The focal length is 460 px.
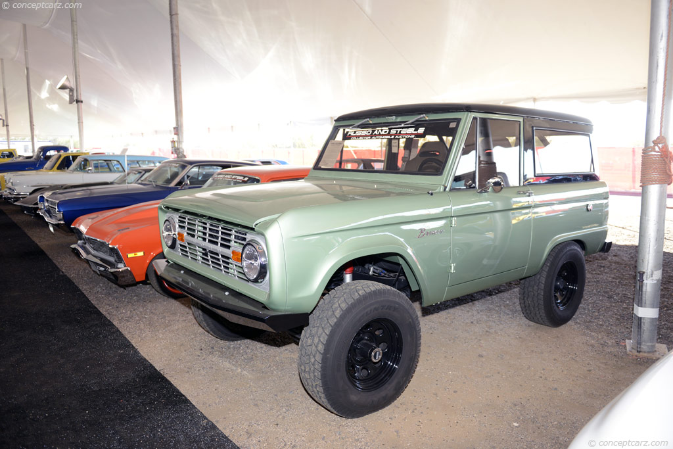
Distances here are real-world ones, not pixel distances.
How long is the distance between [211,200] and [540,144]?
302cm

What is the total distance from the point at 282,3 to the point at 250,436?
1327cm

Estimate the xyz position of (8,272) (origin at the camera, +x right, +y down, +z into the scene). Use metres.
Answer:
(-4.84, 0.71, 6.82)

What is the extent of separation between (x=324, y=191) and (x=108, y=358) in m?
2.36

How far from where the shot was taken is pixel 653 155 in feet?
12.2

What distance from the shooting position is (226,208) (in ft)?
10.0

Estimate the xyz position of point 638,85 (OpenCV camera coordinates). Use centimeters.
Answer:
(716, -329, 1096)

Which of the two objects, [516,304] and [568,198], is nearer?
[568,198]

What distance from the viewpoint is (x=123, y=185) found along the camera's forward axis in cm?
829

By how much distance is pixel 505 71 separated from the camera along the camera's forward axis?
11.7m

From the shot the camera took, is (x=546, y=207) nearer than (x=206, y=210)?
No

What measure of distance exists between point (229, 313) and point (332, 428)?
3.30 feet

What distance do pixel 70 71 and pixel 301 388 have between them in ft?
130

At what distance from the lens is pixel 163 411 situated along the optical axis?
3.12 m

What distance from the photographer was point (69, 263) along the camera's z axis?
7418 millimetres

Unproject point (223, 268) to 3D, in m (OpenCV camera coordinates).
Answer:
(-0.75, 0.29, 3.09)

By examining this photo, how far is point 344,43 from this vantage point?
13.4 metres

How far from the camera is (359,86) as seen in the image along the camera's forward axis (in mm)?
14820

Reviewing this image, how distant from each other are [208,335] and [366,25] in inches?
417

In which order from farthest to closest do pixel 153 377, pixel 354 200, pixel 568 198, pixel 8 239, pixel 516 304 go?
pixel 8 239
pixel 516 304
pixel 568 198
pixel 153 377
pixel 354 200

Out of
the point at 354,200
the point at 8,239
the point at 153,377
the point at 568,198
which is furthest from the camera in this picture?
the point at 8,239

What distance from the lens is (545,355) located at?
396 cm

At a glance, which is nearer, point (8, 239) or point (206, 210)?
point (206, 210)
